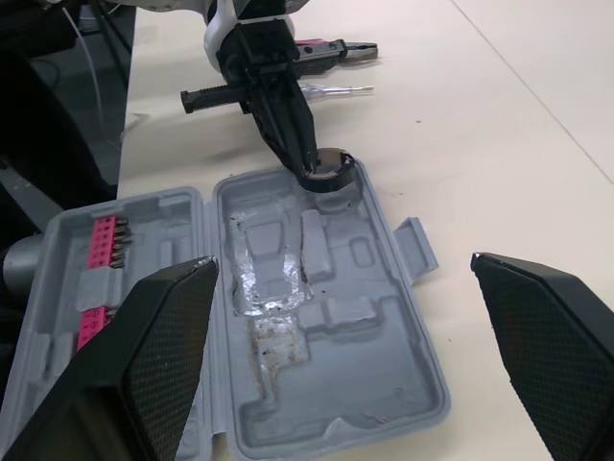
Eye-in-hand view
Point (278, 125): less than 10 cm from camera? No.
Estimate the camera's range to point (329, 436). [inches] 8.1 in.
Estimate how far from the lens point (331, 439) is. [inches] 8.0 in.
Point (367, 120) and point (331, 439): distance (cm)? 27.8 cm.
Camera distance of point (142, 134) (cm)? 37.9 cm.
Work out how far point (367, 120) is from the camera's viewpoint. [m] 0.368 m.
